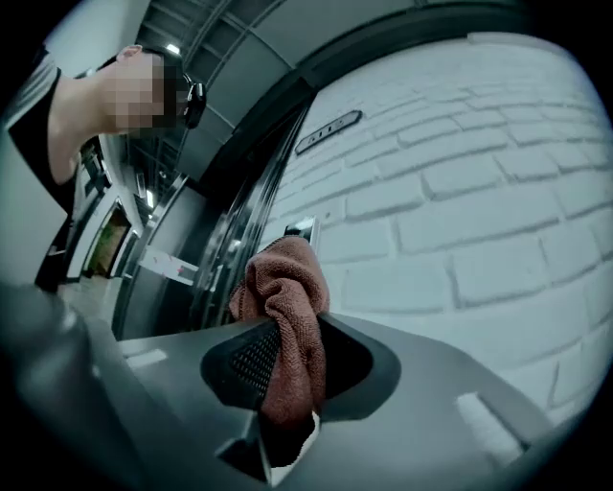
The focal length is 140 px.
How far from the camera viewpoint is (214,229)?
193.3cm

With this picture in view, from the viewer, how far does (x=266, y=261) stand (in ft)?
0.351

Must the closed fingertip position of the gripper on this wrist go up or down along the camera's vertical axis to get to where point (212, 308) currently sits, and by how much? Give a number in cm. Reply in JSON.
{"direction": "down", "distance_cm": 10.1}

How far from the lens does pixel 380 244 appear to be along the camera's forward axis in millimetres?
175

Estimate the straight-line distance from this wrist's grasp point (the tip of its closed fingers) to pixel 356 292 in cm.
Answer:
9.2

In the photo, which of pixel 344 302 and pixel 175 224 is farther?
pixel 175 224

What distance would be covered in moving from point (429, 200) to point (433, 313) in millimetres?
138

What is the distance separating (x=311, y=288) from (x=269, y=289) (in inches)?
1.20

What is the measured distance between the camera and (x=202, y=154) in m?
1.766

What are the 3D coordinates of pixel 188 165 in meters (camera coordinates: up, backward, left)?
(1.186, -1.660, 1.782)

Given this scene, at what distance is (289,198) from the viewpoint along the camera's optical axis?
371 millimetres

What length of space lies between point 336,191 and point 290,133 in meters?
0.568

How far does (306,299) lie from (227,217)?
1.357 metres

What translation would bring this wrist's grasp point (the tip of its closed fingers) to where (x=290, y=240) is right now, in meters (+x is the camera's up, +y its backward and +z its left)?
(0.056, -0.011, 0.006)

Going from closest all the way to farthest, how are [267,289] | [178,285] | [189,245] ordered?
[267,289] → [178,285] → [189,245]

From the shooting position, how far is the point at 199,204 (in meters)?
1.794

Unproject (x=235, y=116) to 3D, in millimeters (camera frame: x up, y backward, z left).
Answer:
(1653, -1399, 924)

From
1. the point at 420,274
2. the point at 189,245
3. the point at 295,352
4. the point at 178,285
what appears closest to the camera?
the point at 295,352

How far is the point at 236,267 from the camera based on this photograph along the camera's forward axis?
1.035 ft

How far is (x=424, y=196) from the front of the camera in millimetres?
159

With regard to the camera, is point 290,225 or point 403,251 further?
point 290,225

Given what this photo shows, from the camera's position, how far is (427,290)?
121 mm

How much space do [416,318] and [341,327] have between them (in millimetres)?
106

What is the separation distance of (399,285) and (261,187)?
0.453m

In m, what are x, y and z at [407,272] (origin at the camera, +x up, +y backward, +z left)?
(-0.032, -0.141, -0.113)

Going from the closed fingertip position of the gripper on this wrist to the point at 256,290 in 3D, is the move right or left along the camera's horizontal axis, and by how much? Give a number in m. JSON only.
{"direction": "left", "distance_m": 0.032}

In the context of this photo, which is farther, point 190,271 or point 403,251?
point 190,271
